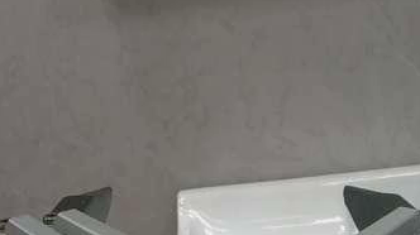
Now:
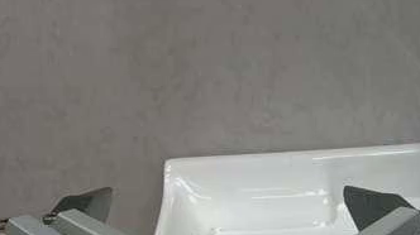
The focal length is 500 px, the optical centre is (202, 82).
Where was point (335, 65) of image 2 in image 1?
[346, 88]
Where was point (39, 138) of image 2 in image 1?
[49, 174]
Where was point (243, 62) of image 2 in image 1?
[252, 89]
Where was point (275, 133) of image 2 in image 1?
[287, 159]
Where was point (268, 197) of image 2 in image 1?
[285, 226]
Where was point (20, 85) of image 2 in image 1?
[28, 122]
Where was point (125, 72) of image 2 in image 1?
[134, 105]
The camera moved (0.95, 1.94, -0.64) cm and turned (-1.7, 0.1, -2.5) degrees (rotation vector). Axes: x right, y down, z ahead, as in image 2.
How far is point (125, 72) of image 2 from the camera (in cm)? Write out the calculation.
In image 1: (134, 105)
Lens distortion: small
With the camera's turn undone = (134, 105) rotated by (1.7, -0.1, 2.5) degrees = (133, 87)
Parallax in y = 87 − 72 = 15 px
Pixels from centre = 87 − 82 = 5 px
Depth = (focal length × move down − pixels from centre × move ahead) / parallax = (500 × 1.94 − 5 × (-0.64)) / 15 = (970 − (-3.2)) / 15 = 973.2 / 15 = 64.9 cm
